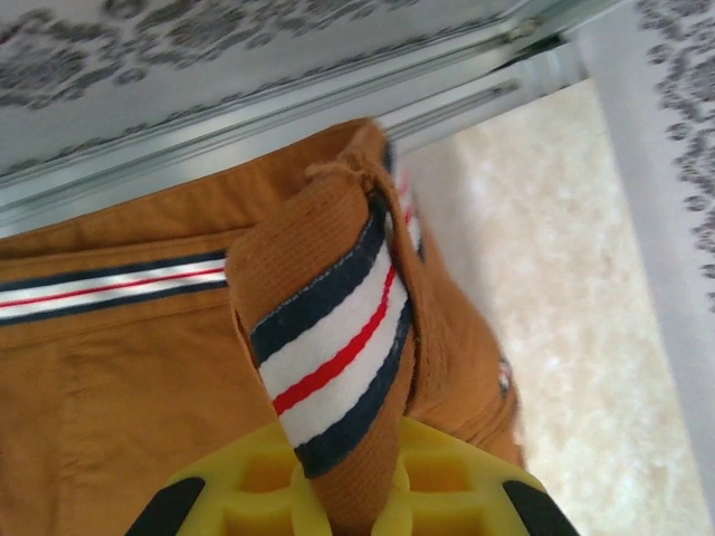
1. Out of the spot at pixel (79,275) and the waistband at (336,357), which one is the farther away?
spot at pixel (79,275)
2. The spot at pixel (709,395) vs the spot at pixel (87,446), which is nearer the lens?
spot at pixel (87,446)
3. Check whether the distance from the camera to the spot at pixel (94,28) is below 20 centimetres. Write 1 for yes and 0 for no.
1
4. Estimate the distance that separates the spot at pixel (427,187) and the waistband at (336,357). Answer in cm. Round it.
24
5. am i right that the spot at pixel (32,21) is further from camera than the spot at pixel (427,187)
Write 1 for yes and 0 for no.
0
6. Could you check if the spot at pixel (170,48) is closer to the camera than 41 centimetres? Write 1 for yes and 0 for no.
1
